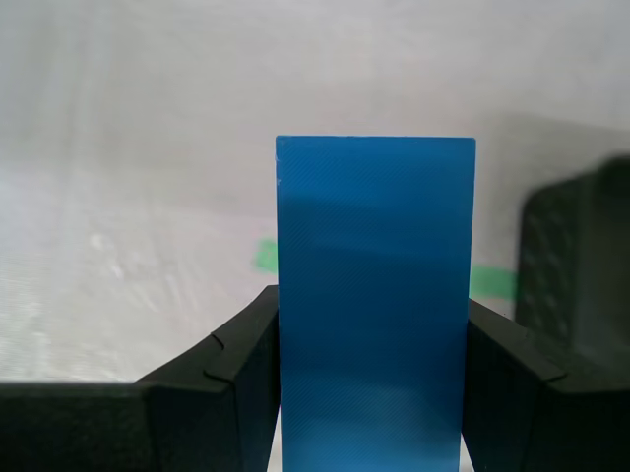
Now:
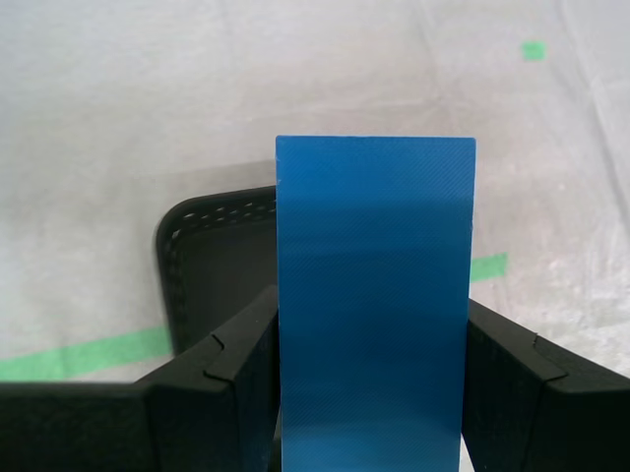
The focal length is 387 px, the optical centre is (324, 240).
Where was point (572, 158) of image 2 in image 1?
out of view
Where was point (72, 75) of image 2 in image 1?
out of view
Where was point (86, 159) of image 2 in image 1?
[468, 81]
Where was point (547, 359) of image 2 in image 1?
on the gripper
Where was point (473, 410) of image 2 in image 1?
on the gripper
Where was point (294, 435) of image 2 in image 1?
moved
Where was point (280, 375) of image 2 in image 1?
on the gripper
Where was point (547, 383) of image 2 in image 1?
on the gripper
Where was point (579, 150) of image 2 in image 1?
out of view
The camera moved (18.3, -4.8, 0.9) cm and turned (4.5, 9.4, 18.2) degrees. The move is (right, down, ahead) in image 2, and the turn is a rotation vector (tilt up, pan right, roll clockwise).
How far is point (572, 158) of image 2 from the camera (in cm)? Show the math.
Same point in image 1: out of view, so can't triangulate
Depth ≈ 38.4 cm
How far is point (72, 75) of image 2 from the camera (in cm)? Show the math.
Same point in image 1: out of view, so can't triangulate
Depth ≈ 27.0 cm
